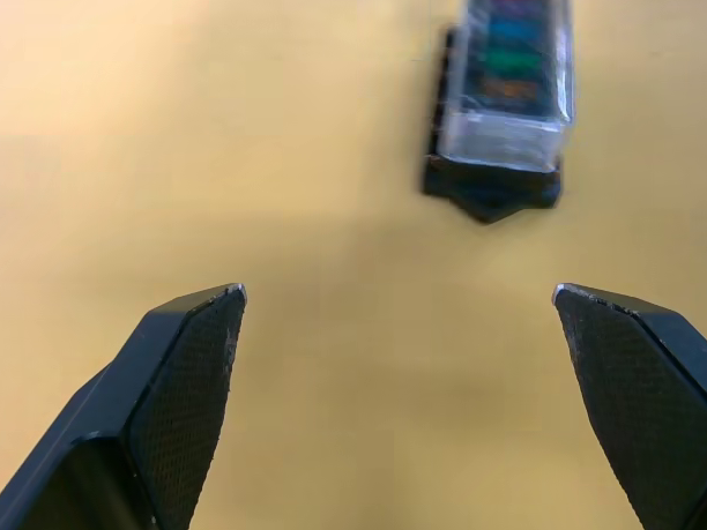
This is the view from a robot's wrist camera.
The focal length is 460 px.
hey which is further back, point 664,416 or point 233,297 Point 233,297
How far is point 612,410 from me, looking through this camera? Roughly is fine. Write numbers in words. Eighty-two millimetres
How distant is point 690,338 from point 665,471? Roughly is fine. Write numbers in words. Twenty millimetres
What is the distance between the camera and point 704,367? Roughly is fine. Write numbers in words. Sixty-three millimetres
depth of point 129,351
Roughly is fine. Write numbers in words. Sixty-seven millimetres
